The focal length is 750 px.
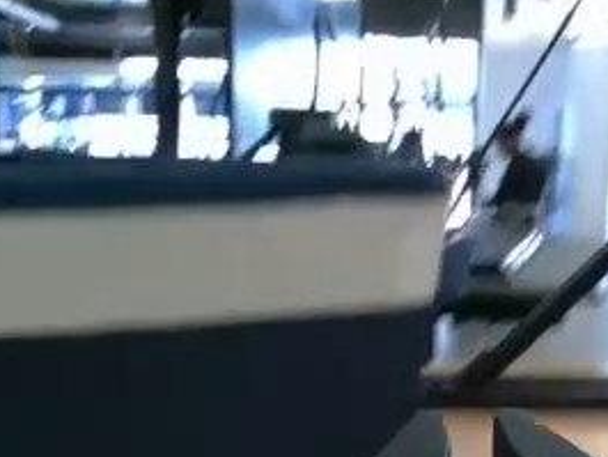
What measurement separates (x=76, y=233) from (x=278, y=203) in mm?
48

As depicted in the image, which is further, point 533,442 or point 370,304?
point 370,304

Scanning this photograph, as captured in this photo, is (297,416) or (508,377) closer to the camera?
(297,416)

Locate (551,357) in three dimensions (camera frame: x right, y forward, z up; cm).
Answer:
(28.7, 82.3, -14.8)

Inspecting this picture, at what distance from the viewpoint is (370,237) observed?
0.653ft

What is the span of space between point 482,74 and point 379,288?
3931 mm

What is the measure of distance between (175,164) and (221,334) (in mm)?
44

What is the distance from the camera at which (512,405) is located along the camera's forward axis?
72.0 cm

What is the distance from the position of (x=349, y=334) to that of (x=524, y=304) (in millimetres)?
832

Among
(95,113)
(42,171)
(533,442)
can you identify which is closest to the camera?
(533,442)

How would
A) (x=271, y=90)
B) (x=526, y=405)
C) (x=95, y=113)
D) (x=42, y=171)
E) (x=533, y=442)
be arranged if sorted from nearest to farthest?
(x=533, y=442) < (x=42, y=171) < (x=526, y=405) < (x=271, y=90) < (x=95, y=113)

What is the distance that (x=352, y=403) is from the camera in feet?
0.679

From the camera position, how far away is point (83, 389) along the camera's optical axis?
193 millimetres

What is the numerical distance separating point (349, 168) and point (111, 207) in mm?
60

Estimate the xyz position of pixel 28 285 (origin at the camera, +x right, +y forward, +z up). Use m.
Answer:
(-0.064, 0.184, -0.014)

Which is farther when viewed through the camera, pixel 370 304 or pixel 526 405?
pixel 526 405

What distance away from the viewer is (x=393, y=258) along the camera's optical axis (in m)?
0.201

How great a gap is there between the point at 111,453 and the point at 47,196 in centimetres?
6.9

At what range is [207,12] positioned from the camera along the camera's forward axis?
1336 millimetres

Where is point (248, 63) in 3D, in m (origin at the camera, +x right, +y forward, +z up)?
(-0.082, 1.227, 0.258)

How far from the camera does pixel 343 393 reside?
0.206m

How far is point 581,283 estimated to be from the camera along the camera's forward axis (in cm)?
74.5

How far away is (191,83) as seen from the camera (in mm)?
1315
